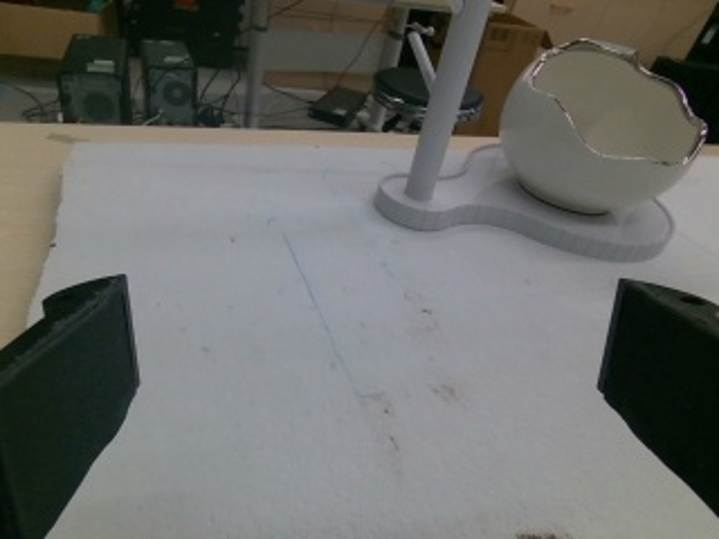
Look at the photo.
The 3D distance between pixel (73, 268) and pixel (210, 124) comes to 1.899m.
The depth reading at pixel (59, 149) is 0.375m.
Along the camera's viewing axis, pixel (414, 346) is 0.251m out.
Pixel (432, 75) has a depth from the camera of 0.325m.
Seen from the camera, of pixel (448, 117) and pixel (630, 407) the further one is pixel (448, 117).
